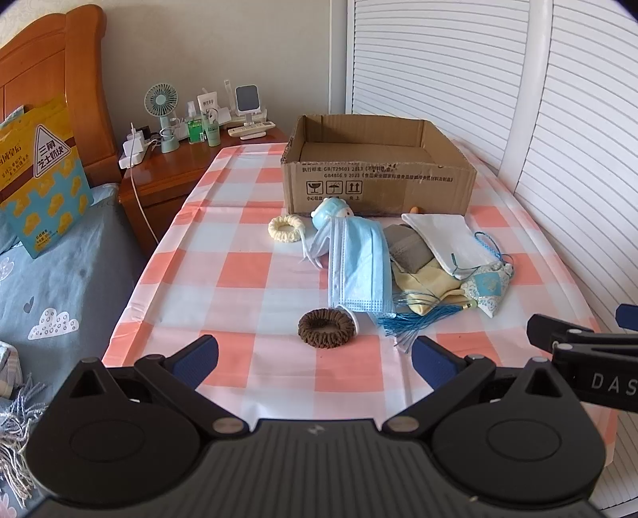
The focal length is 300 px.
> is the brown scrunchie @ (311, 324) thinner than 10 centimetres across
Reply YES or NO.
YES
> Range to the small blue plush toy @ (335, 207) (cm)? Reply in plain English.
Maybe 33.1 centimetres.
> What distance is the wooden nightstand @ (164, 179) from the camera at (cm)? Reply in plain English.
The camera is 62.6 centimetres from the wooden nightstand @ (164, 179).
